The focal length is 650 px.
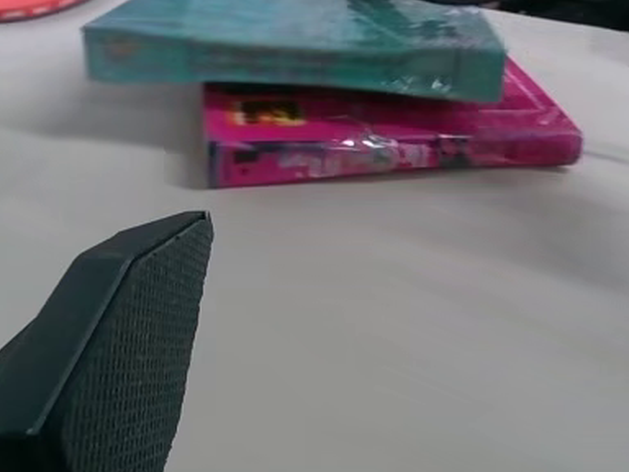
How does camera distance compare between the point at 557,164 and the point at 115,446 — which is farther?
the point at 557,164

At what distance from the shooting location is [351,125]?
372 mm

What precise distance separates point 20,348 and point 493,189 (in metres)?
0.333

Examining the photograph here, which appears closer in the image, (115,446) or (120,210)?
(115,446)

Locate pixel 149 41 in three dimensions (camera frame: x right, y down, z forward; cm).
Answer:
(-9.1, -10.9, 36.2)

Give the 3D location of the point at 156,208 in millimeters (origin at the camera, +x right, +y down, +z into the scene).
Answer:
(-80, -14, 341)

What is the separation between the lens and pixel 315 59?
0.365 metres

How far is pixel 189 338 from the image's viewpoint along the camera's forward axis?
95mm

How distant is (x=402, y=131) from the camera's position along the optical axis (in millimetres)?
369

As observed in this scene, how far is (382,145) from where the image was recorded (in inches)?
14.34

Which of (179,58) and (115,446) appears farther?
(179,58)

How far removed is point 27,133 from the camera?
0.393 m

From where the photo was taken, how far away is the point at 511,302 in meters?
0.295

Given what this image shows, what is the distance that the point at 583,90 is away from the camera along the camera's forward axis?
48.5 cm

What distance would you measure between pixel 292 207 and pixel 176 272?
261 millimetres

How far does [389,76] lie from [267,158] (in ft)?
0.282

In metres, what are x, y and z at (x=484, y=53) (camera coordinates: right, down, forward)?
(0.098, -0.106, 0.360)

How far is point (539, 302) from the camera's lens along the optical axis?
0.970 ft

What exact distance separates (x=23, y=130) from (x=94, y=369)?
1.218ft

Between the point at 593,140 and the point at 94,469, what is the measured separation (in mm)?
421

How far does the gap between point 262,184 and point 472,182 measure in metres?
0.122
